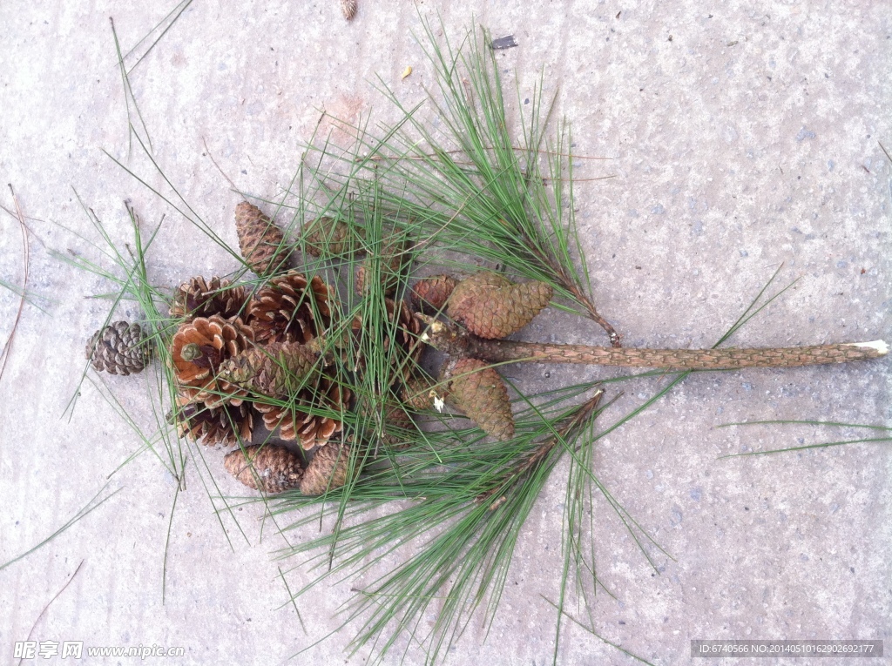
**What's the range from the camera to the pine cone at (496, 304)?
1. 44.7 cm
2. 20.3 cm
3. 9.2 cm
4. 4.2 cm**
1. 44.7 cm

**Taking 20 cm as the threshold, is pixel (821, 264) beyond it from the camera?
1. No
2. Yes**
2. Yes

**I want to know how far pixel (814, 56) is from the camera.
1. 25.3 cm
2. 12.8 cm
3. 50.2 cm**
3. 50.2 cm

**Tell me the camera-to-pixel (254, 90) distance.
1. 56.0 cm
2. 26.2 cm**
1. 56.0 cm

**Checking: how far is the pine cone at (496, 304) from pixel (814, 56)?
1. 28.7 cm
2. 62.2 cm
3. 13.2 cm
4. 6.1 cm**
1. 28.7 cm

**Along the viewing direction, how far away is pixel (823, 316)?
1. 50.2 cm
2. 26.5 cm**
1. 50.2 cm

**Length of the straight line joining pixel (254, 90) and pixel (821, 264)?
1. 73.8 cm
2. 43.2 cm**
2. 43.2 cm

